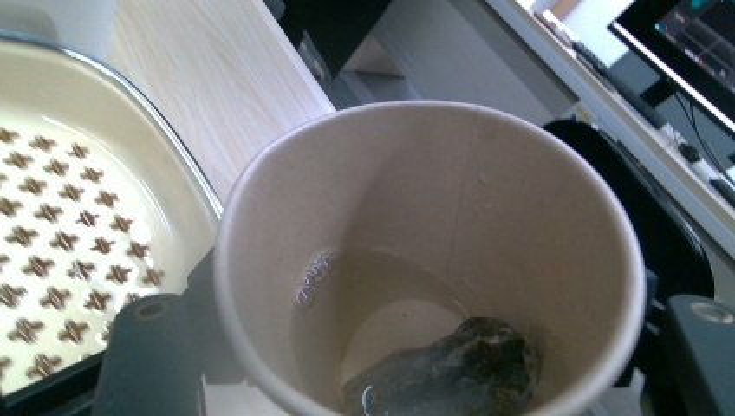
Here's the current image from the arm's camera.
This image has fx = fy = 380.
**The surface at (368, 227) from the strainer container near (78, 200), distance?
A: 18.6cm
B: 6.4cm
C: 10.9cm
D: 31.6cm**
C

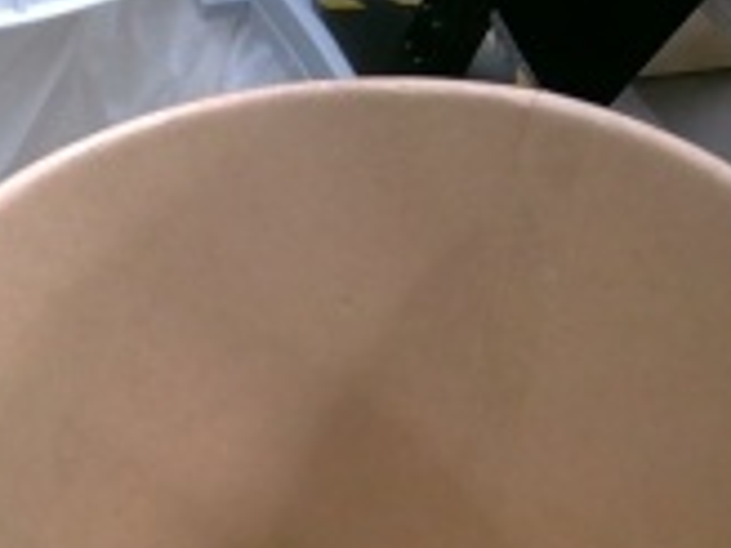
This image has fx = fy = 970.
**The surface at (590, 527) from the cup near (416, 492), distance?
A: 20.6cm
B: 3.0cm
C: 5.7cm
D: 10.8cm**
B

